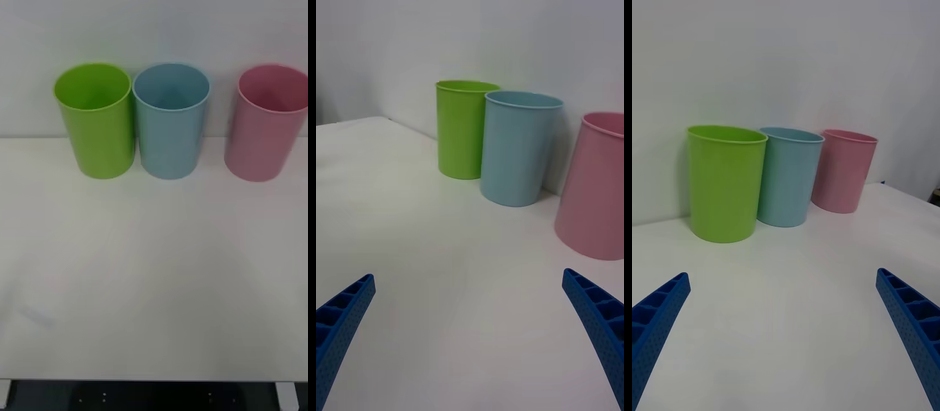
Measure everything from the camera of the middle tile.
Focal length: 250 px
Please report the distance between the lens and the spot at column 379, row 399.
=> around 26.3cm
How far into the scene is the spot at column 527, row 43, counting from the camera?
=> around 54.7cm
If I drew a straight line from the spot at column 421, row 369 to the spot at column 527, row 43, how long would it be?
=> around 63.2cm
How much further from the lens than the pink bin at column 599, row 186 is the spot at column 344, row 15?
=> around 62.0cm
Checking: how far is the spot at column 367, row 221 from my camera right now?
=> around 51.1cm
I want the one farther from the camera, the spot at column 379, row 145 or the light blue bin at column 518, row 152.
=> the spot at column 379, row 145
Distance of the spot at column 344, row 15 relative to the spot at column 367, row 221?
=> around 100.3cm
